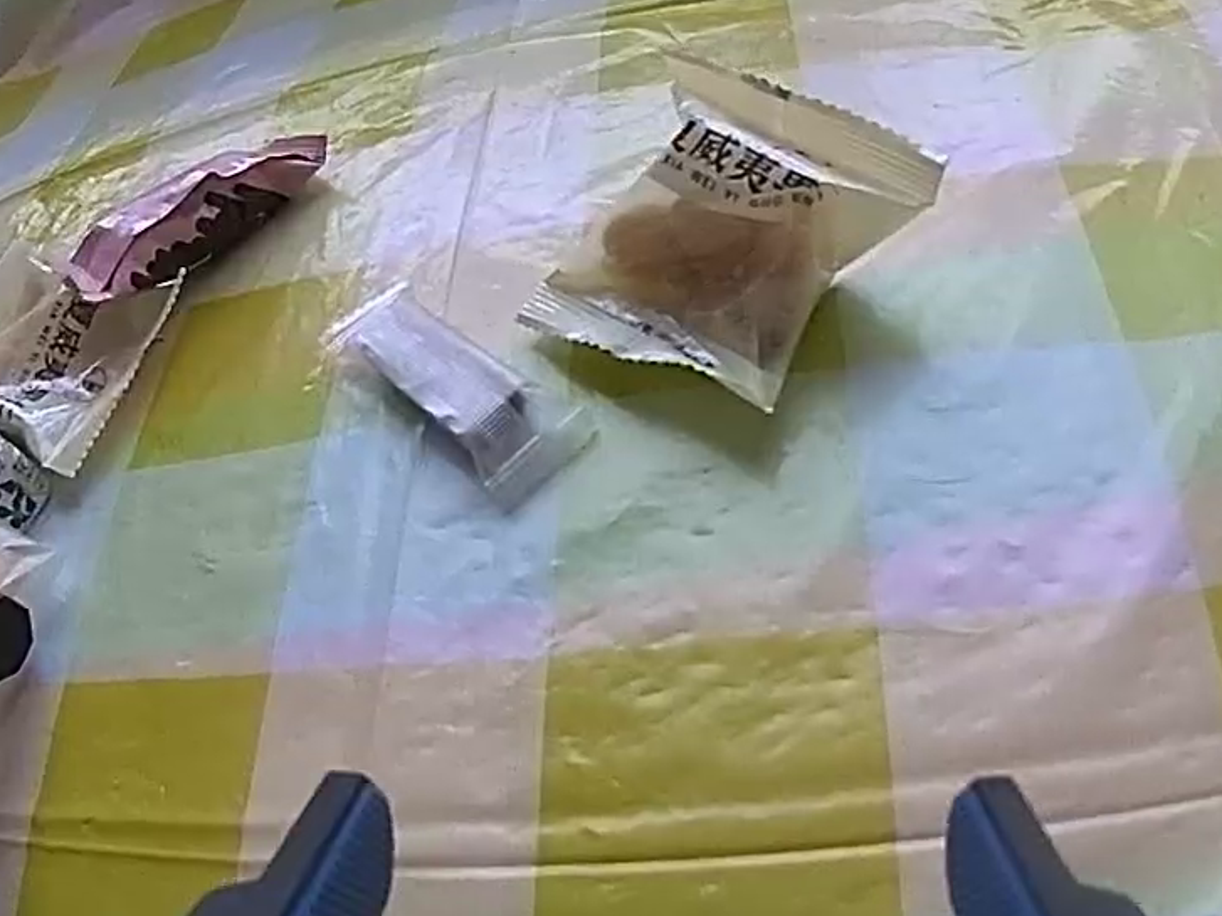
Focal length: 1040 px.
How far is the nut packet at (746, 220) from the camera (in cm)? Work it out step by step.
Physical size ≈ 5.9 cm
Edge pixels: (664, 362), (817, 101)
Size in the image = √((817 - 664)² + (362 - 101)²) = 303 px
Distance from the camera = focal length × physical size / size in the image = 1040 × 5.9 / 303 = 20.3 cm
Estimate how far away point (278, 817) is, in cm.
16.8
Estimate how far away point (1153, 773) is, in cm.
14.3
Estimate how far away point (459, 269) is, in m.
0.24
